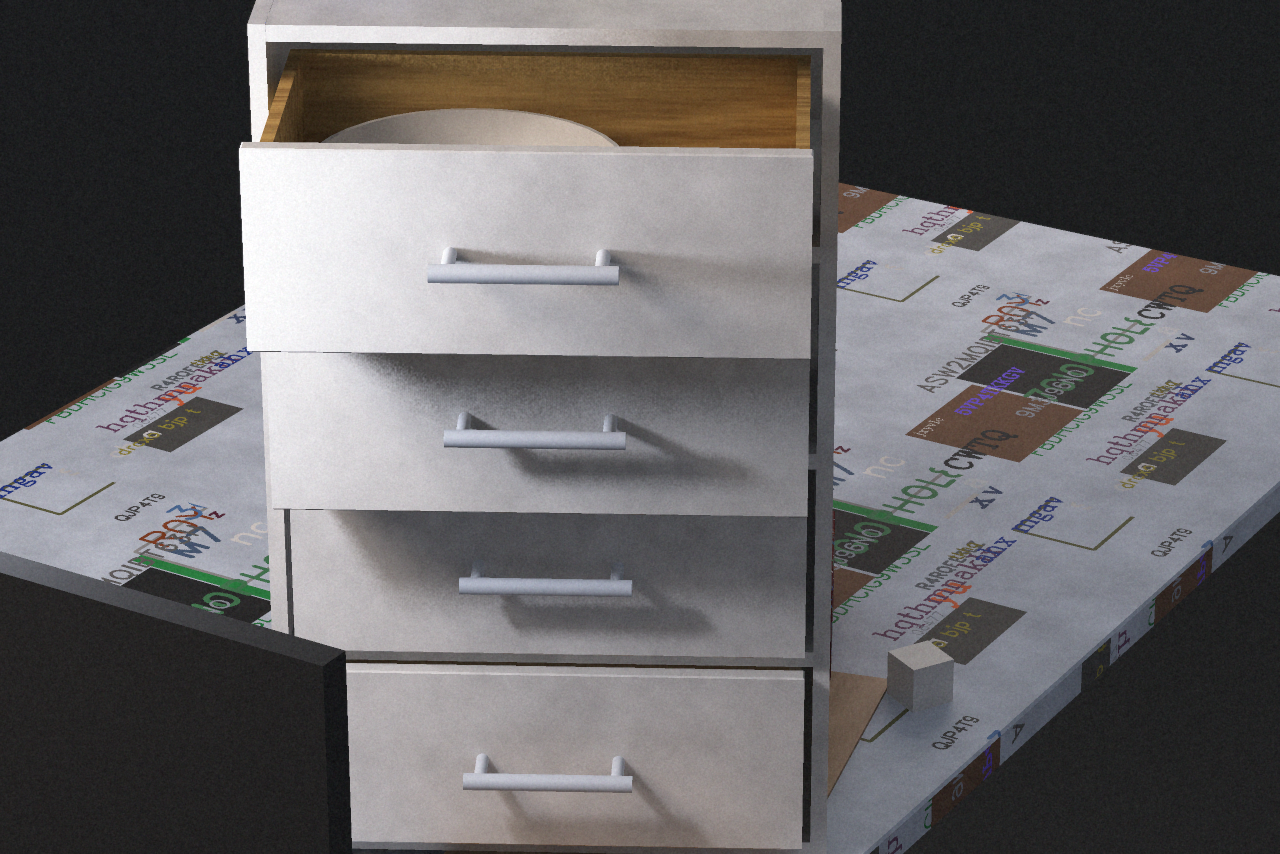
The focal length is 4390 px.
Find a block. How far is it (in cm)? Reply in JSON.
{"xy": [920, 676], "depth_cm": 301.9}
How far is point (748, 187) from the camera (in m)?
2.465
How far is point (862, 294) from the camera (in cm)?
371.1
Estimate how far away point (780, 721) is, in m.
2.788
